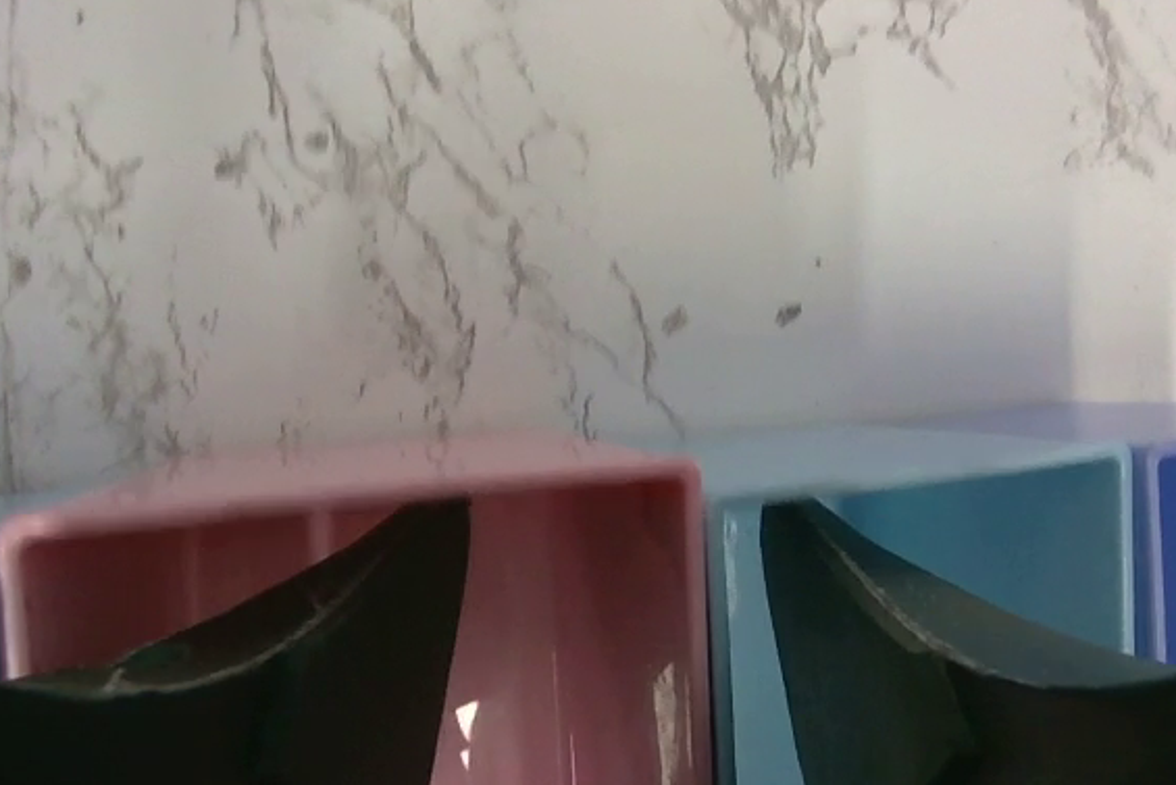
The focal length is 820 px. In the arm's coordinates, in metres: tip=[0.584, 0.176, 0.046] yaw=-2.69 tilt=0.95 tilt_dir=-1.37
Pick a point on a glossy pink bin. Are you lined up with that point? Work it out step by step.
Glossy pink bin: at (573, 746)
Spot straight below the gripper: (598, 492)
Error right in the picture ≈ -0.002 m
Error up in the picture ≈ -0.053 m
Picture right, in the arm's axes = (cos(yaw), sin(yaw)) = (cos(-2.69), sin(-2.69)) = (-0.900, -0.436)
Picture up, in the arm's axes = (-sin(yaw), cos(yaw)) = (0.436, -0.900)
Move = error right × picture right + error up × picture up = -0.002 × (-0.900, -0.436) + (-0.053) × (0.436, -0.900) = (-0.021, 0.049) m
New position = tip + move = (0.584, 0.176) + (-0.021, 0.049) = (0.563, 0.225) m
Distance to move = √((-0.021)² + 0.049²) = 0.053 m
Lined up (within 0.02 m)? 0.053 ≥ 0.02, so no
